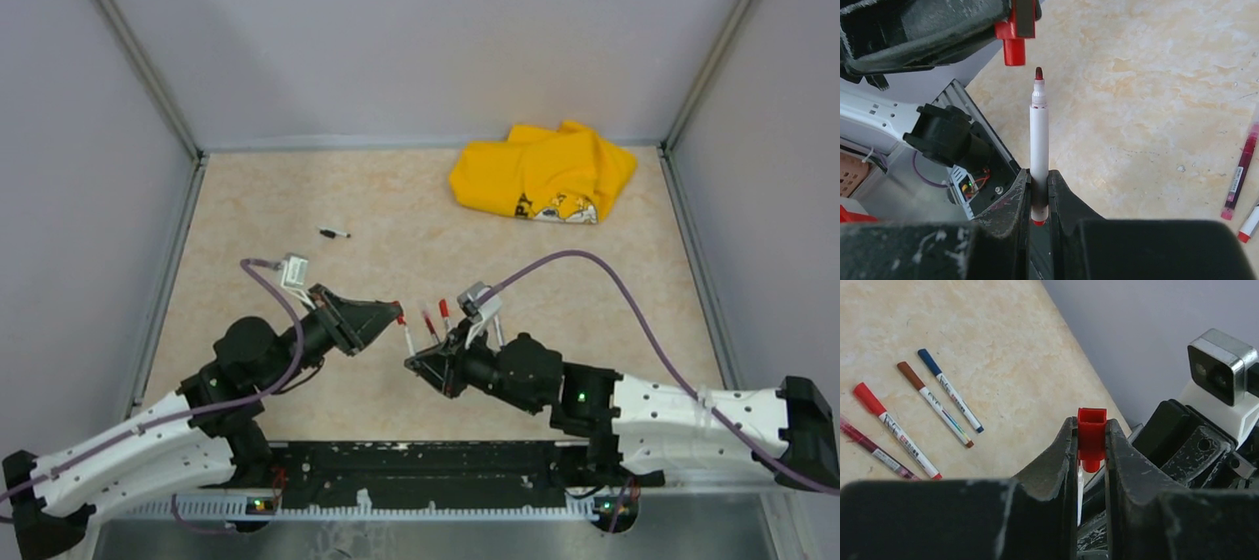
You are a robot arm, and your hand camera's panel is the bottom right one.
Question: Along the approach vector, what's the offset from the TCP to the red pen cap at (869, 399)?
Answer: 12.7 cm or so.

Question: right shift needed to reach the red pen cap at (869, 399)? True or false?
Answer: false

